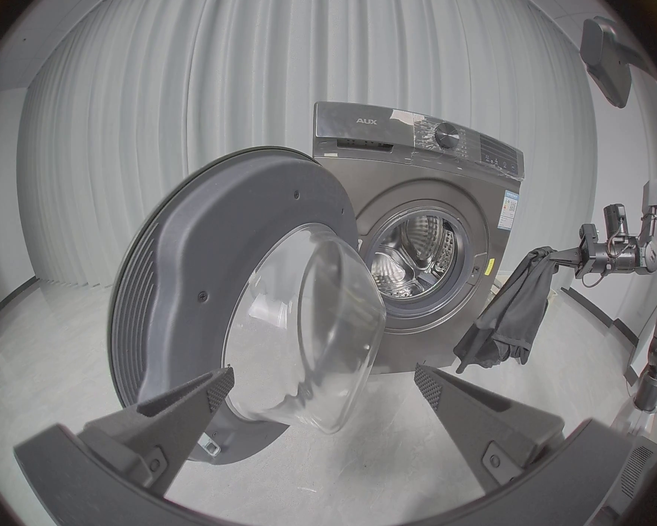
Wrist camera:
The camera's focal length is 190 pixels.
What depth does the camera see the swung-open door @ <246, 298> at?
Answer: 15.2 centimeters
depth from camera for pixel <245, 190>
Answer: 13.2 centimeters
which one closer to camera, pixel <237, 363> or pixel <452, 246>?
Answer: pixel <237, 363>
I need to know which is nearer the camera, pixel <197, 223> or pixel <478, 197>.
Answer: pixel <197, 223>
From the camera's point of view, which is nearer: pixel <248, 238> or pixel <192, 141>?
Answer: pixel <248, 238>
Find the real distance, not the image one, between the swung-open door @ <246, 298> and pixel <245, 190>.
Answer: 8.6 centimeters
